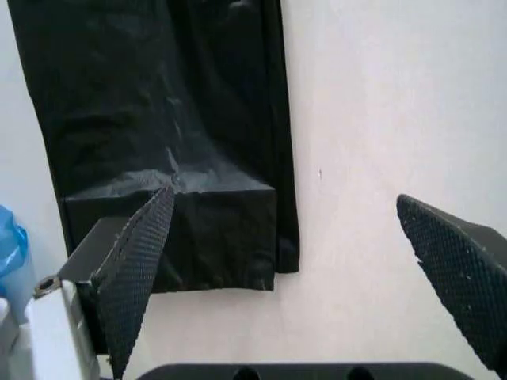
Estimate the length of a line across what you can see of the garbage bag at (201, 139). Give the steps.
Physical span ≈ 33.6 cm
Edge pixels: (46, 152), (289, 133)
Span in the image = √((289 − 46)² + (152 − 133)²) = 244 px
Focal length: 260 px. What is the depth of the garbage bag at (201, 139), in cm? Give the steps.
Depth = focal length × physical span / span in the image = 260 × 33.6 / 244 = 35.8 cm
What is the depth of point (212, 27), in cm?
32.0
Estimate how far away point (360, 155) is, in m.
0.367
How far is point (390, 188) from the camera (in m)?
0.370
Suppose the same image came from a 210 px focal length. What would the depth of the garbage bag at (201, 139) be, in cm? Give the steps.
Depth = focal length × physical span / span in the image = 210 × 33.6 / 244 = 28.9 cm
